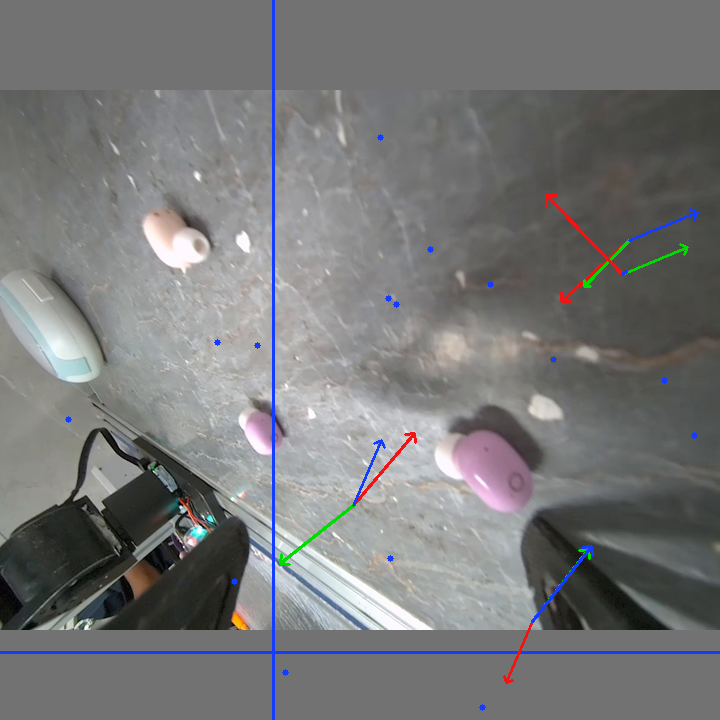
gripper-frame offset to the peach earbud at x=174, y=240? Left 0.082 meters; up 0.074 meters; forward 0.065 meters.
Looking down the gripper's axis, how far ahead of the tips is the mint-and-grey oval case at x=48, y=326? 0.200 meters.
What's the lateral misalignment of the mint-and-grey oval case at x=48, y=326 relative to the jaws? Left 0.305 meters.
